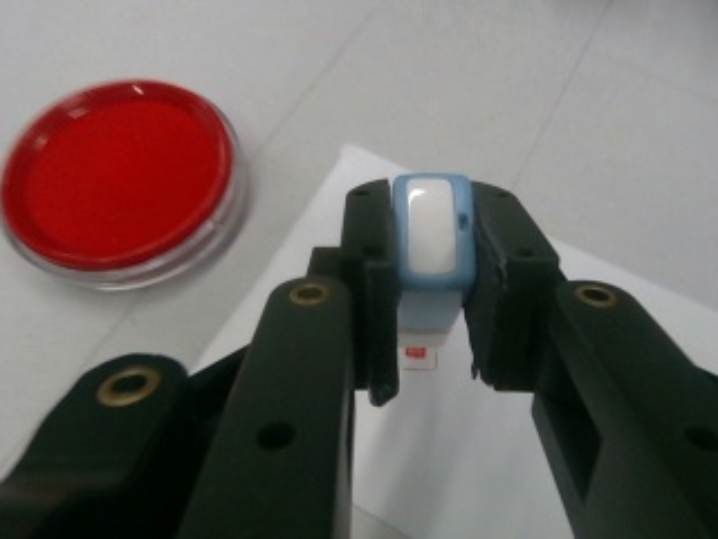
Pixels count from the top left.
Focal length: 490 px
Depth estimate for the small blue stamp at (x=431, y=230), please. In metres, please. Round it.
Approximately 0.10 m.

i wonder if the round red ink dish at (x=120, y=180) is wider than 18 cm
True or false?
False.

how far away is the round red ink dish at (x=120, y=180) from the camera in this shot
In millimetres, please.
Approximately 163 mm.

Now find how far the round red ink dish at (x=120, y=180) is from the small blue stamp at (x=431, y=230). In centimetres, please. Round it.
Approximately 12 cm.

